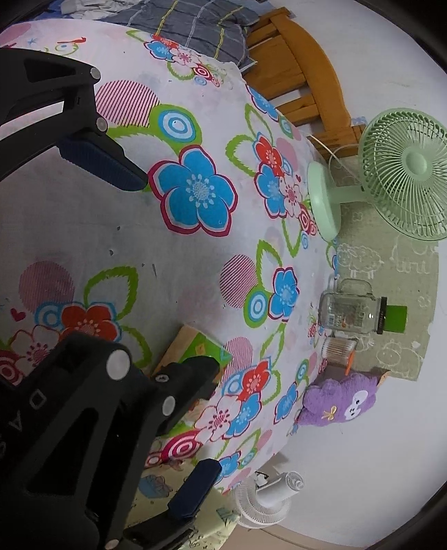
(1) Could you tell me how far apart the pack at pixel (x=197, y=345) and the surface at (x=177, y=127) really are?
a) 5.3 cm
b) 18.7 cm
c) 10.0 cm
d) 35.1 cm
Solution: b
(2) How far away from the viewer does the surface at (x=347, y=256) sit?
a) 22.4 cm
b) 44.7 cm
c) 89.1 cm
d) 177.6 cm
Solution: b
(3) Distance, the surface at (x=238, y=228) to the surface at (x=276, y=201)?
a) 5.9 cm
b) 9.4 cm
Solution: b
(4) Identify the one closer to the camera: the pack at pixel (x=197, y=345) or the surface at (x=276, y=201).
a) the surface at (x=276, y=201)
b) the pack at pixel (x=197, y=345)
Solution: b
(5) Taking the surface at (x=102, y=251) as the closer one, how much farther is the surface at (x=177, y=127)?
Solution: 2.8 cm
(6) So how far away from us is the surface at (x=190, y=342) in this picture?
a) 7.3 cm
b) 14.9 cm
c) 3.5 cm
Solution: b
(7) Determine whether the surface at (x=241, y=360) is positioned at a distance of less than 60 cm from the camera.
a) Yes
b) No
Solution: a
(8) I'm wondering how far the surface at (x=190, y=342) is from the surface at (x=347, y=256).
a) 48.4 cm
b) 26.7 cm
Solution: a
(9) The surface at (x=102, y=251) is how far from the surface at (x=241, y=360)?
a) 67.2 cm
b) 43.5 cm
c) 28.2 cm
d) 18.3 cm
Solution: d
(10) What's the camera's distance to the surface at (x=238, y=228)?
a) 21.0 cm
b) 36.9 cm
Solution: a
